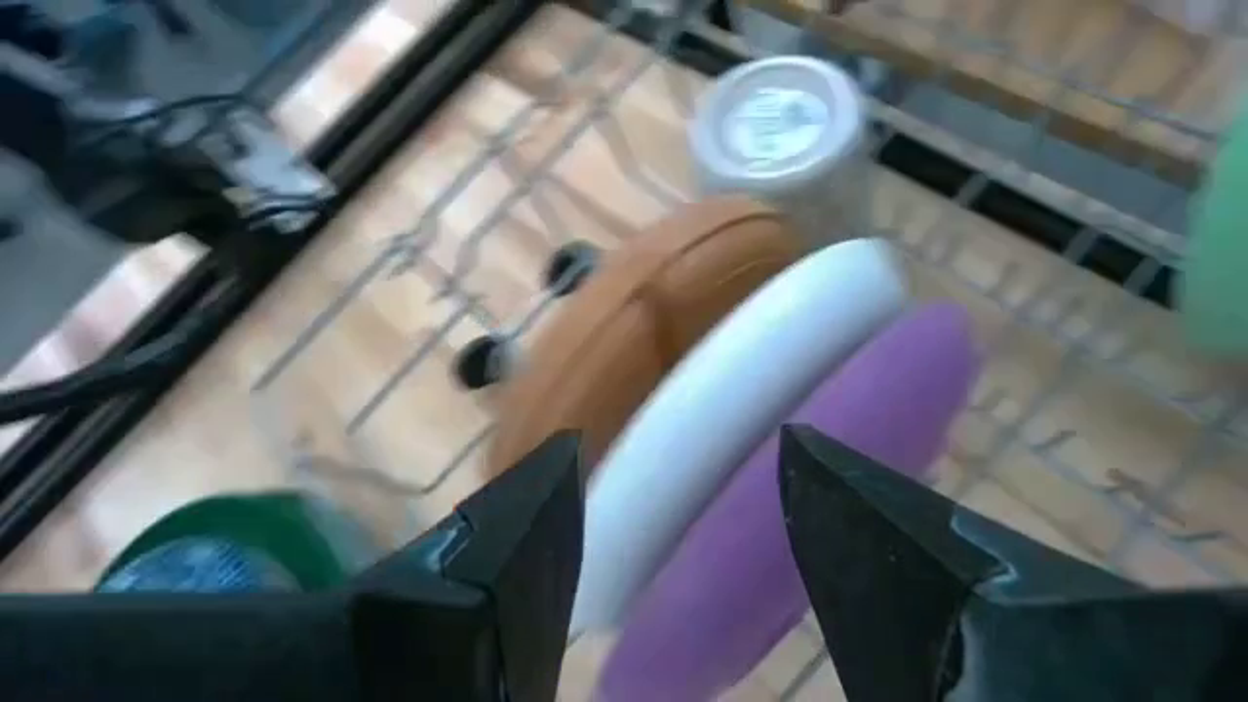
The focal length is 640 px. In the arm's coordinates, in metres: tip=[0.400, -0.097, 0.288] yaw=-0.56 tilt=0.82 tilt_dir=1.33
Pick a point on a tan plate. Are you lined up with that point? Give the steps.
Tan plate: at (669, 283)
Spot straight below the gripper: (804, 574)
Offset right in the image ≈ -0.024 m
Offset up in the image ≈ 0.083 m
Image right, in the arm's axes = (cos(yaw), sin(yaw)) = (cos(-0.56), sin(-0.56)) = (0.847, -0.531)
Image up, in the arm's axes = (-sin(yaw), cos(yaw)) = (0.531, 0.847)
Move = offset right * image right + offset up * image up = -0.024 * (0.847, -0.531) + 0.083 * (0.531, 0.847) = (0.024, 0.083) m
New position = tip + move = (0.400, -0.097) + (0.024, 0.083) = (0.424, -0.014) m
Distance to move = sqrt(0.024^2 + 0.083^2) = 0.086 m
Lined up (within 0.02 m)? 0.086 >= 0.02, so no
